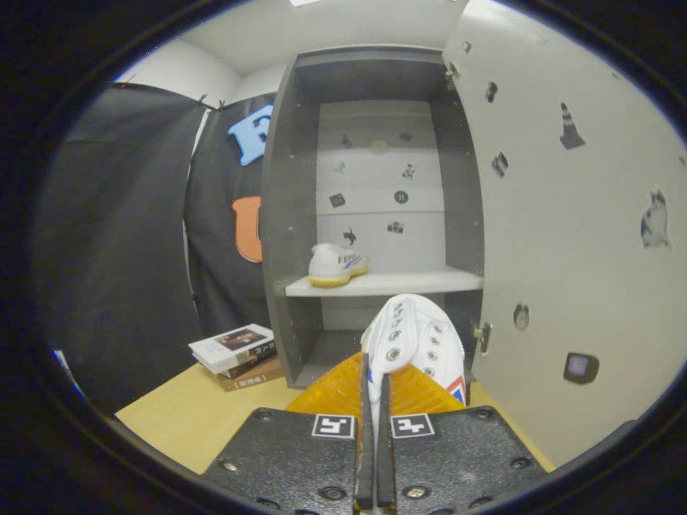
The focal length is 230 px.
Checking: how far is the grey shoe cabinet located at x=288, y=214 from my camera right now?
0.425 m.

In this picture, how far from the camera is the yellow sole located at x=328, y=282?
0.353 m.

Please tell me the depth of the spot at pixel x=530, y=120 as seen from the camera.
0.155 m.

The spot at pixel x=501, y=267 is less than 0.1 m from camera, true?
No.

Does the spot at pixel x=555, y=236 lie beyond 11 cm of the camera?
Yes.

